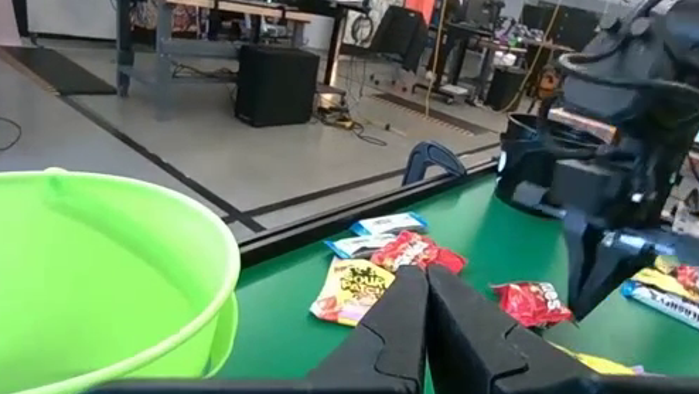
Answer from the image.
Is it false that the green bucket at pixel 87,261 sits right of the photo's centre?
yes
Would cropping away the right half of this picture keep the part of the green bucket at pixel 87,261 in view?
yes
